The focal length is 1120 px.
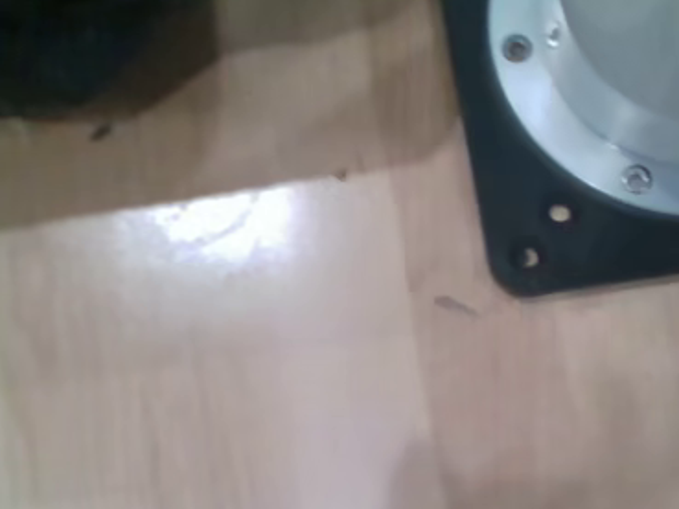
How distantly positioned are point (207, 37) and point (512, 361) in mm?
143

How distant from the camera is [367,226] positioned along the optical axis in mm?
349

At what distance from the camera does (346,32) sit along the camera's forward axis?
14.37 inches

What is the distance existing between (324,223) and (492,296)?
0.057 m

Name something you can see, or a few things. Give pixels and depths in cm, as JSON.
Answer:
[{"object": "wooden table", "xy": [184, 403], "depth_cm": 34.2}, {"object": "black plate", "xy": [554, 245], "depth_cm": 33.6}]

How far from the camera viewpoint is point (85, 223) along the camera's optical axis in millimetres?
359

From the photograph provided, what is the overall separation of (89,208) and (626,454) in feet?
0.596

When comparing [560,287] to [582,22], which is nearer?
[582,22]

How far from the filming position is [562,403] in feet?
1.080

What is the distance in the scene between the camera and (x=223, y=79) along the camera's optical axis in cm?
36.5

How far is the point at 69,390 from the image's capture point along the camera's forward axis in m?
0.346

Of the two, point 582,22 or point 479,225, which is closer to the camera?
point 582,22

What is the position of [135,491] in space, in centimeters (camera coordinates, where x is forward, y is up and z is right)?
(33.7, -7.1, -6.1)

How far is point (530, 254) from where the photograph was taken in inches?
13.39

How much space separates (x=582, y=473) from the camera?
0.324 metres

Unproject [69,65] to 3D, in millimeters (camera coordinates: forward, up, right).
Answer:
(330, 54, -77)

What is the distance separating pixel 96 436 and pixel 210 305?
0.052 metres

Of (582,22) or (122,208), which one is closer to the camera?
(582,22)
